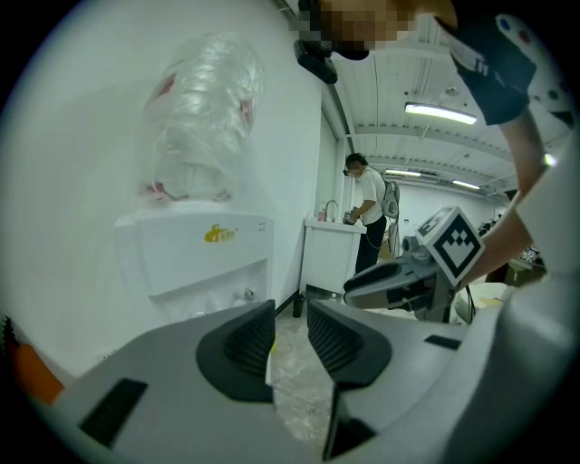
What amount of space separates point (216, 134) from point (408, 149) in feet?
15.137

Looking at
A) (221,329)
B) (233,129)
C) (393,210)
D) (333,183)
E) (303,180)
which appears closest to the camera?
(221,329)

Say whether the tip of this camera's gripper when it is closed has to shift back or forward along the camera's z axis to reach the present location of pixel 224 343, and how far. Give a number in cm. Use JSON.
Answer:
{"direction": "back", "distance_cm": 5.7}

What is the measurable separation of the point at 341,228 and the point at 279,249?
534mm

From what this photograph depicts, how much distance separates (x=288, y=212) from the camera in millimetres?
972

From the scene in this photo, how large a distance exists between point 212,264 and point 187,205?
0.128 metres

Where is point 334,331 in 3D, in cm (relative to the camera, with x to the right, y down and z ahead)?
(2.8, 6.3, 7.4)

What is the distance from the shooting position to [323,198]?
218.7 cm

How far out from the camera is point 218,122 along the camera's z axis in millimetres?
209

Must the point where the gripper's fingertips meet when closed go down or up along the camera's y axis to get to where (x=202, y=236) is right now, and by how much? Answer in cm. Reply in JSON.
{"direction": "up", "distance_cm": 4.8}

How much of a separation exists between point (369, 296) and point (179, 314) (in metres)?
0.303

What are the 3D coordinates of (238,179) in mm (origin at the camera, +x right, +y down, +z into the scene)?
(-128, -131, 310)

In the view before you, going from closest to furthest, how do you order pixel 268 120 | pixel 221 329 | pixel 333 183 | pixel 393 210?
pixel 221 329, pixel 268 120, pixel 393 210, pixel 333 183

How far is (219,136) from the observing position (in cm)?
22.3

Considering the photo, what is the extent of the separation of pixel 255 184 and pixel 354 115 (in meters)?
2.966

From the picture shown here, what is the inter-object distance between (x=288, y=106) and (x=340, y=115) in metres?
2.011

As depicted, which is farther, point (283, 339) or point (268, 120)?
point (283, 339)

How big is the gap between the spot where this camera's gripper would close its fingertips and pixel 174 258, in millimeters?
170

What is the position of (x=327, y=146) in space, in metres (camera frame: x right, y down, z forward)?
(0.647, -1.548, 2.156)

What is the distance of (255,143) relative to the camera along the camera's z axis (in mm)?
598

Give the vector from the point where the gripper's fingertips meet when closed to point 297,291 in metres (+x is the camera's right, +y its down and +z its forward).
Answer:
(0.059, 0.546, 1.230)

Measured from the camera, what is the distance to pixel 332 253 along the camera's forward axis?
3.780 ft

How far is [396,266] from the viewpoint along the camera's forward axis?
175 mm

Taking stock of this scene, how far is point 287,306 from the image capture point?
1194 millimetres

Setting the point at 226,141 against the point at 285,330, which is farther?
the point at 285,330

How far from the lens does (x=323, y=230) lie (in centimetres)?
117.3
